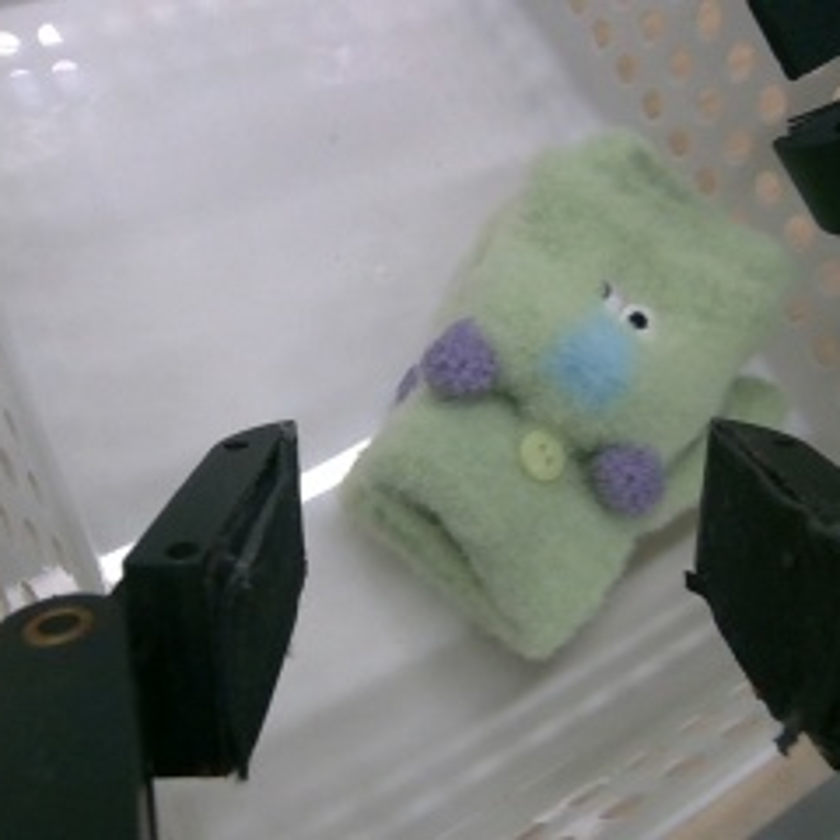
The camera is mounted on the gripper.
Out of the small purple tuft at (628, 474) and the white perforated basket, which is closer in?
Of the small purple tuft at (628, 474) and the white perforated basket, the shallower in depth is the small purple tuft.

How wide should I open the fingers to get around the small purple tuft at (628, 474)?
The real width of the small purple tuft at (628, 474) is roughly 1.5cm.

Give an estimate of the distance between the pale-green button at (544, 460) and the white perforated basket at (138, 204).
Measured point to point, the pale-green button at (544, 460) and the white perforated basket at (138, 204) are 13.4cm apart.

